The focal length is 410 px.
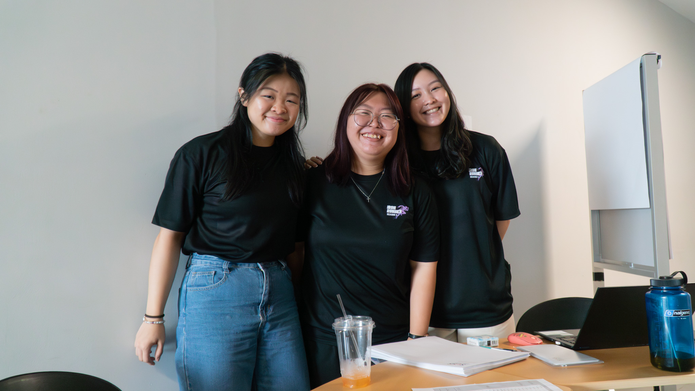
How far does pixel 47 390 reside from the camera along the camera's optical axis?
43.3 inches

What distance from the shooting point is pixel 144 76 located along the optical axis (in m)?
1.71

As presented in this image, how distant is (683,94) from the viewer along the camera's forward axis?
333 centimetres

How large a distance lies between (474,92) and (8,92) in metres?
2.33

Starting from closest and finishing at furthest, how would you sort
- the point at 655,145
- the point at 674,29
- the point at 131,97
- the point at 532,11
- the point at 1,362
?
the point at 1,362 → the point at 131,97 → the point at 655,145 → the point at 532,11 → the point at 674,29

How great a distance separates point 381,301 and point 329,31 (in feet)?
4.71

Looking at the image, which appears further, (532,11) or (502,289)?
(532,11)

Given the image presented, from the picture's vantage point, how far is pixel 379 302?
1648 mm

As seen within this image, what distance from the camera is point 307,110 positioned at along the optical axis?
206 cm

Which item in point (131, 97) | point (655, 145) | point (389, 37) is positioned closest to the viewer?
point (131, 97)

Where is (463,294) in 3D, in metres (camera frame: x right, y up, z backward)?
(0.51, -0.43, -1.81)

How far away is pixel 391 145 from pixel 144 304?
47.4 inches

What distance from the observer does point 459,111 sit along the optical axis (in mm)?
2311

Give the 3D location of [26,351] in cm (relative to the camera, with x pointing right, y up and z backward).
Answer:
(-113, -55, -146)

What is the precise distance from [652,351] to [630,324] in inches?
4.8

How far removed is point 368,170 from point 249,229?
584mm

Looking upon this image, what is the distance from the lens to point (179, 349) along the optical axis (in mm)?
1449

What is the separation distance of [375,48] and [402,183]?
0.98 m

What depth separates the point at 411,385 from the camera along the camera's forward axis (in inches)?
41.9

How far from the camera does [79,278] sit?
1562 millimetres

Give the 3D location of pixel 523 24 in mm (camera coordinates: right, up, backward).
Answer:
(1181, 1147, -2785)

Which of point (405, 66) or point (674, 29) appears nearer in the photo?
point (405, 66)

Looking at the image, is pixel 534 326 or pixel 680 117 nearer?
pixel 534 326
